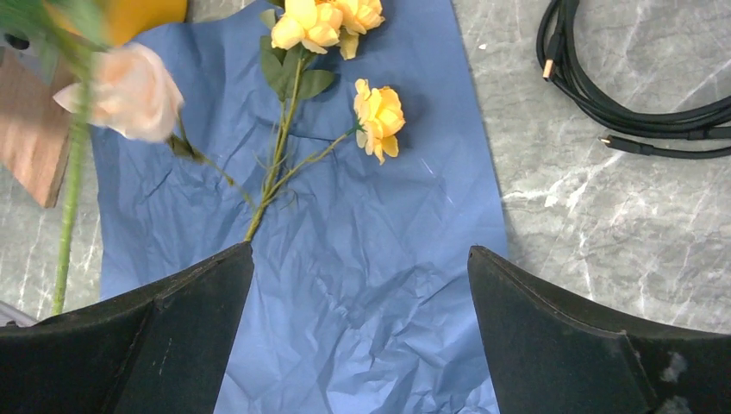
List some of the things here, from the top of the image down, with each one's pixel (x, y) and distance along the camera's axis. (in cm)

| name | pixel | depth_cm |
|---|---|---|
| yellow artificial flower | [311, 23] | 29.4 |
| black cable | [555, 42] | 26.3 |
| yellow artificial flower | [379, 113] | 29.9 |
| wooden board | [34, 142] | 56.6 |
| blue wrapping sheet | [359, 301] | 35.2 |

